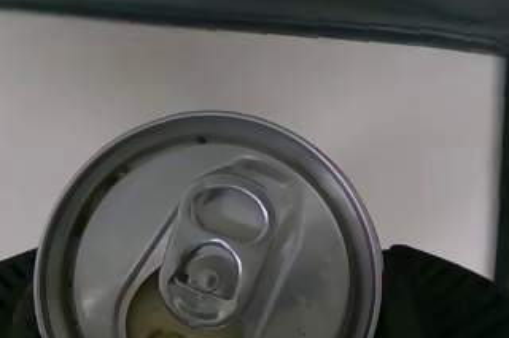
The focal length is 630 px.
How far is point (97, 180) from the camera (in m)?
0.098
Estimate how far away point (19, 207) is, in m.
0.292
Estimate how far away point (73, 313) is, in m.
0.095
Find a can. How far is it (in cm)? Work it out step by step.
Pixel: (209, 267)
Edge pixels: (35, 285), (379, 285)
Size in the image = 379 - 35 = 344 px
Physical size ≈ 5.3 cm
Distance = focal length × physical size / size in the image = 630 × 5.3 / 344 = 9.7 cm
